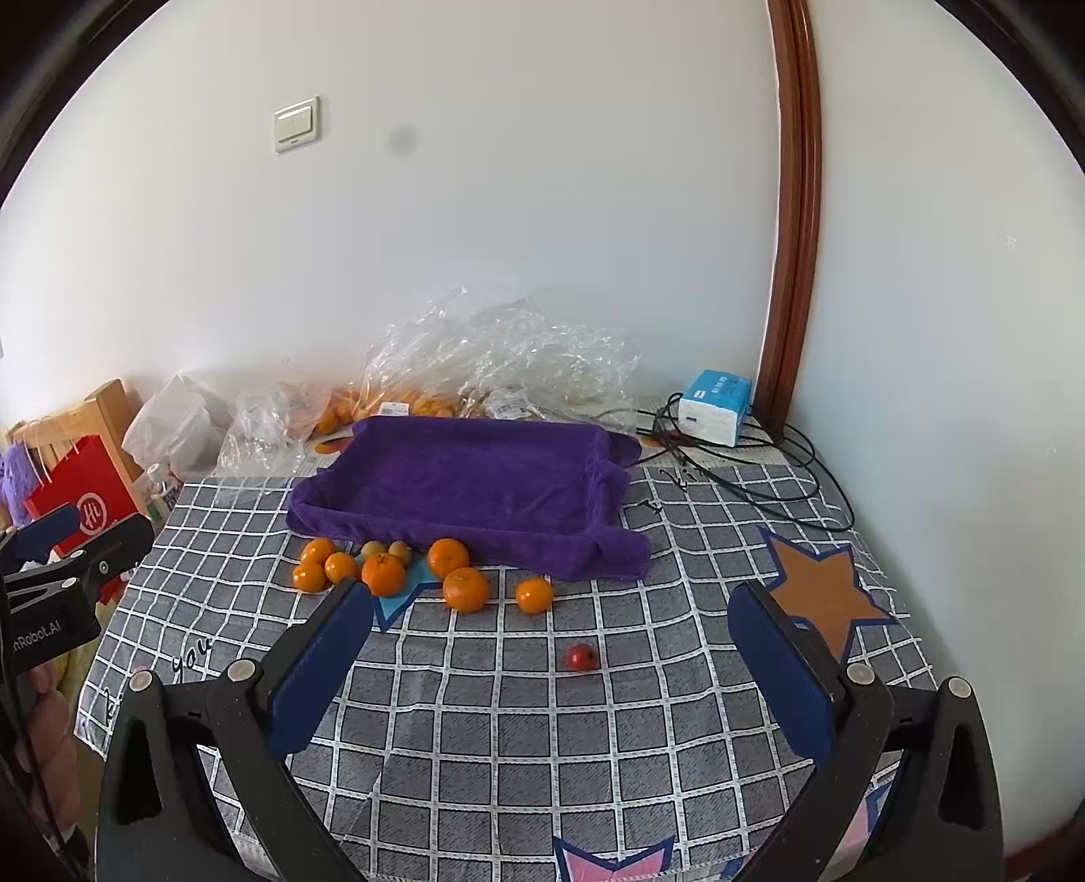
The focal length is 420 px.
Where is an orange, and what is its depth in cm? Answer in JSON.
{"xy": [446, 555], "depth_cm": 36.8}
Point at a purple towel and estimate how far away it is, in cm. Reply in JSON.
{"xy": [529, 494], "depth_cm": 47.6}
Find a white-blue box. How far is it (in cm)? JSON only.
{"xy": [713, 408], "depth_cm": 54.4}
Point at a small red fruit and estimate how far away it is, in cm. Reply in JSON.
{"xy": [582, 657], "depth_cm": 29.8}
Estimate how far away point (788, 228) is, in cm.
51.3
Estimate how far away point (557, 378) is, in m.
0.61
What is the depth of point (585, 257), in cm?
58.6
